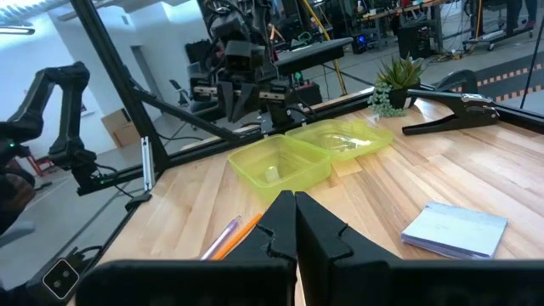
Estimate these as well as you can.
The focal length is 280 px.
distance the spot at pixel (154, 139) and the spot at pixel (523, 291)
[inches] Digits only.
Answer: 30.9
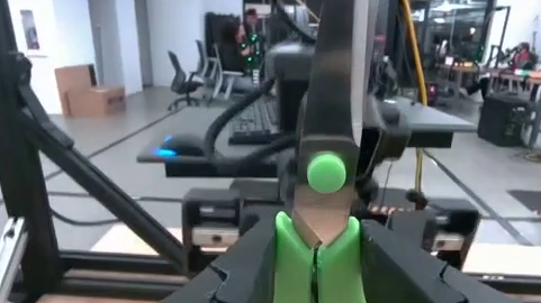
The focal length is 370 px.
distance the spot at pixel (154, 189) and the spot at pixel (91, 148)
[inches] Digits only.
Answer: 55.2
